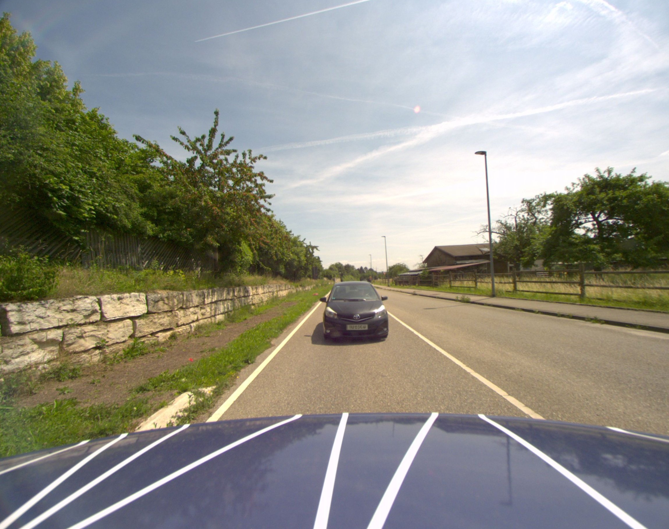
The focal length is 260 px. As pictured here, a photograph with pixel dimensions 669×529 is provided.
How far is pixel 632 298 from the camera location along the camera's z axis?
8.74m

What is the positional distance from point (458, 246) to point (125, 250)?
1840 inches

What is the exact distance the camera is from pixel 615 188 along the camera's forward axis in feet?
58.0

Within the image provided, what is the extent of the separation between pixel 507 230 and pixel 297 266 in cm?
2301

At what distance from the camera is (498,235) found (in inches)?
1112

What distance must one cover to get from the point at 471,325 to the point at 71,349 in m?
9.74

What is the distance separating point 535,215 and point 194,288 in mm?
32475

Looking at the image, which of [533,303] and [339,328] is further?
[533,303]

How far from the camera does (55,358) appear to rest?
449 cm

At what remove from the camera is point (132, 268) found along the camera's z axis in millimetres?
9087

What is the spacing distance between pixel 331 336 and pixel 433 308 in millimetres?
8319

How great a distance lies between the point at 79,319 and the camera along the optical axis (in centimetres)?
493

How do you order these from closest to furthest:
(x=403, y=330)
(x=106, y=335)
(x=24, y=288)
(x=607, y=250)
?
(x=24, y=288), (x=106, y=335), (x=403, y=330), (x=607, y=250)

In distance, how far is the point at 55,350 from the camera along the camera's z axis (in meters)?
4.49

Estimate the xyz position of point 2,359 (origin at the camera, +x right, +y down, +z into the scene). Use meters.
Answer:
(-4.57, 1.32, 3.80)

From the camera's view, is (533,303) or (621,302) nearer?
(621,302)

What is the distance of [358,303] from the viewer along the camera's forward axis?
7382 mm

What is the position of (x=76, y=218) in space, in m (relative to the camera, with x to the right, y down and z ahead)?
(-5.52, -0.95, 6.03)

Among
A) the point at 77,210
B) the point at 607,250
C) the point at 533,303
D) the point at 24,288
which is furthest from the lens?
the point at 607,250

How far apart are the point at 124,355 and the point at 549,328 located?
10.9 metres

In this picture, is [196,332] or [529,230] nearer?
[196,332]

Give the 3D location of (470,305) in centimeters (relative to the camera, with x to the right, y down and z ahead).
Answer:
(725, 217, 1361)

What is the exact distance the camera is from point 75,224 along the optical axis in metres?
6.62
